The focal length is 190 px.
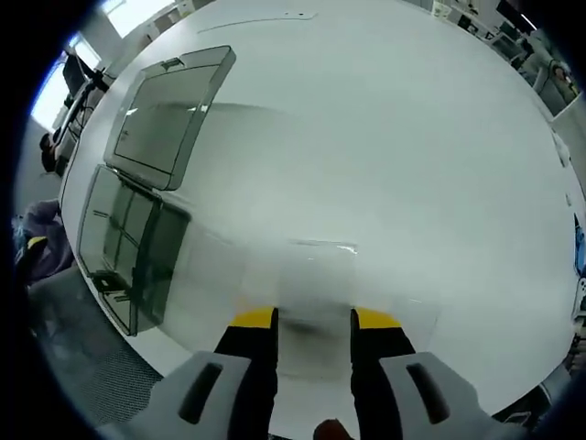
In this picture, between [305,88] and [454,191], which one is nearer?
[454,191]

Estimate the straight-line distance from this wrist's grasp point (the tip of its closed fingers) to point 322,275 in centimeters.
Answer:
1.9

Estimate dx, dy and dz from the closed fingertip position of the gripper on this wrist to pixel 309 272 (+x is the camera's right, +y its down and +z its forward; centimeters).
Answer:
(-1.1, -2.1, 0.3)

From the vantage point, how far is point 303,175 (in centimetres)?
14.3

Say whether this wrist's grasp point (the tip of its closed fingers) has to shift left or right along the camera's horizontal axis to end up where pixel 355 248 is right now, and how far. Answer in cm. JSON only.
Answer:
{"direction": "right", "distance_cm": 2.2}

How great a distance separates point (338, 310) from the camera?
125 millimetres

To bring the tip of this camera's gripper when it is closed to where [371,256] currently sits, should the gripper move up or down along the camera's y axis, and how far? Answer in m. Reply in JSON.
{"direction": "up", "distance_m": 0.032}

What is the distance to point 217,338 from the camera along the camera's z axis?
12.3 centimetres

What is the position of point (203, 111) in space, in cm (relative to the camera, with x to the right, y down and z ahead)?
(-7.1, -7.6, 10.1)

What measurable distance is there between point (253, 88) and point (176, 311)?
233 millimetres

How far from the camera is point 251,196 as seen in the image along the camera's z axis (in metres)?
0.142

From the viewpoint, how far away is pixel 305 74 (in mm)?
166

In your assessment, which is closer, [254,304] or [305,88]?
[254,304]

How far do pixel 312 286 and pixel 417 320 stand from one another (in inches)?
3.52

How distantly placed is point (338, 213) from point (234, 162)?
9.5cm

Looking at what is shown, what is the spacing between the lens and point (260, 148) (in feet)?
0.491

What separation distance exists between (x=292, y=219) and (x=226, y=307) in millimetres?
85

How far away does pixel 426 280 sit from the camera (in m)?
0.125

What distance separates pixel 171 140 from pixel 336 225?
141mm

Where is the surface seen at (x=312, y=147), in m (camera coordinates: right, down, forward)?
(0.004, -0.061, 0.148)

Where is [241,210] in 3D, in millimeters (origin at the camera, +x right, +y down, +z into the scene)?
(-51, -9, 141)

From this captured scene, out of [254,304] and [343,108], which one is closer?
[254,304]

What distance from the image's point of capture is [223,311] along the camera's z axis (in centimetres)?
12.8

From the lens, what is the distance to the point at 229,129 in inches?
6.13

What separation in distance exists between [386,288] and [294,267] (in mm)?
69
